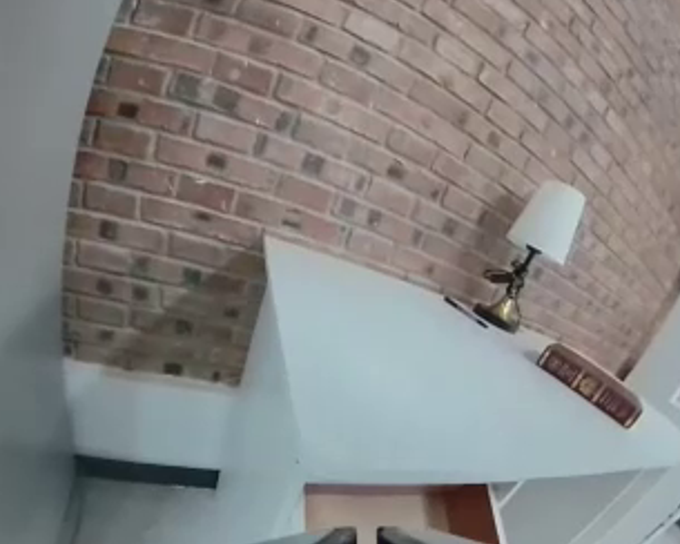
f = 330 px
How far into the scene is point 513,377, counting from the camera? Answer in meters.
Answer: 0.463 m.
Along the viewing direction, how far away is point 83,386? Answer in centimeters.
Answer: 66.5 cm.
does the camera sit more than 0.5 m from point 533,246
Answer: Yes.
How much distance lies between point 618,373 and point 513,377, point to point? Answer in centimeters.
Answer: 144.4 cm.
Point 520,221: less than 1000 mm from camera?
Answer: Yes.
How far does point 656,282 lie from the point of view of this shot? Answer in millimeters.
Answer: 1155 mm.
